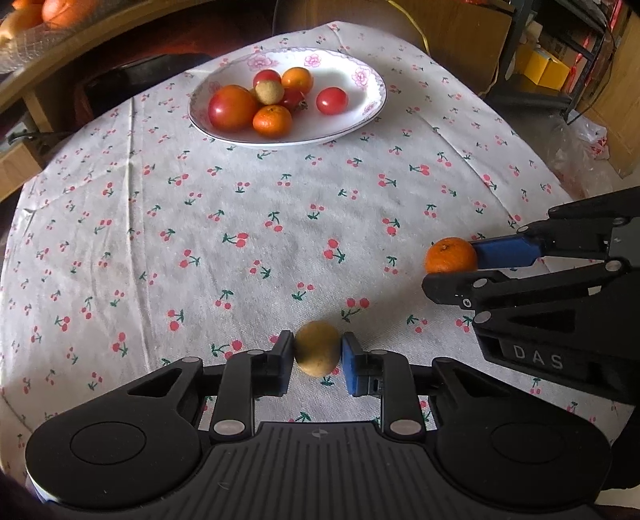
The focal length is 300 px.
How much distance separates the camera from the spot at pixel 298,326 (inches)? ~7 inches
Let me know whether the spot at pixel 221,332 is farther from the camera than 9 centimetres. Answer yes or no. yes
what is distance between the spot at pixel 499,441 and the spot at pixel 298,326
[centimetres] ~14 centimetres
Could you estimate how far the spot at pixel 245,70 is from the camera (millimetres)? ~269 millimetres
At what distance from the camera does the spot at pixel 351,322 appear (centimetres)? ~18 centimetres
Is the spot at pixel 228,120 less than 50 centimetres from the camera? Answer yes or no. yes
